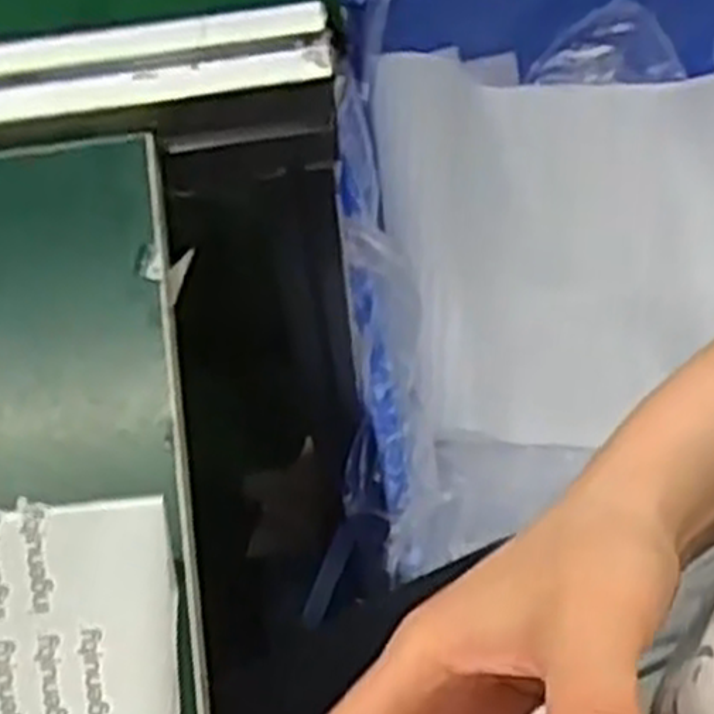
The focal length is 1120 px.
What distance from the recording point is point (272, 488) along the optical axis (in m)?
1.156

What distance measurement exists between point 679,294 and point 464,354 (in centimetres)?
19.7

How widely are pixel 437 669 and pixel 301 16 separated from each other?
304 mm

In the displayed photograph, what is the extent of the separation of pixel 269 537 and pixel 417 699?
0.840 metres

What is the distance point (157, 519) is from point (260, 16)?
0.752 feet

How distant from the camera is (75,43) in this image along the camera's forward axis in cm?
49.1

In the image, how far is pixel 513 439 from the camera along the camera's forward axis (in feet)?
3.065

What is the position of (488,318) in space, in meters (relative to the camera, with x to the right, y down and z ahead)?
(0.121, -0.033, 1.051)

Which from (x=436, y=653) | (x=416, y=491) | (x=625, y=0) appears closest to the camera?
(x=436, y=653)

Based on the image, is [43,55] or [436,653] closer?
[436,653]

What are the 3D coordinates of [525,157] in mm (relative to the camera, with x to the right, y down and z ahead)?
(150, -175, 1039)

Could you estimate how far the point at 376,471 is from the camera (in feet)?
2.611

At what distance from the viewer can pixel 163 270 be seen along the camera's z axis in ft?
1.489

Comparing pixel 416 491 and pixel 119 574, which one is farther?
pixel 416 491

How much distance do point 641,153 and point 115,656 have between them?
77.5cm

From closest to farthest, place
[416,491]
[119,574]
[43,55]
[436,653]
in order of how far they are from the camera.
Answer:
[436,653] < [119,574] < [43,55] < [416,491]

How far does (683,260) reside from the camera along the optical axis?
1.019 meters

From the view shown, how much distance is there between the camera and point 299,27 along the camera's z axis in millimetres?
497

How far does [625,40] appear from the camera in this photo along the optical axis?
3.408 feet

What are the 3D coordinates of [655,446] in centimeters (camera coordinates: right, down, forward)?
(8.5, 2.6, 32.2)

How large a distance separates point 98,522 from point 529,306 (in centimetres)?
72.5

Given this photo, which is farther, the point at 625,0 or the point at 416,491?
the point at 625,0

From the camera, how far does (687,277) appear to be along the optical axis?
1019 millimetres
